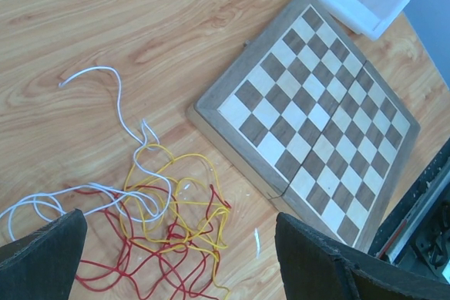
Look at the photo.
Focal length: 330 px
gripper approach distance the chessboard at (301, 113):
25.1 centimeters
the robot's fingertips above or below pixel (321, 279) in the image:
Above
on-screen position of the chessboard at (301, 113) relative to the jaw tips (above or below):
Above
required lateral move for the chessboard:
Right
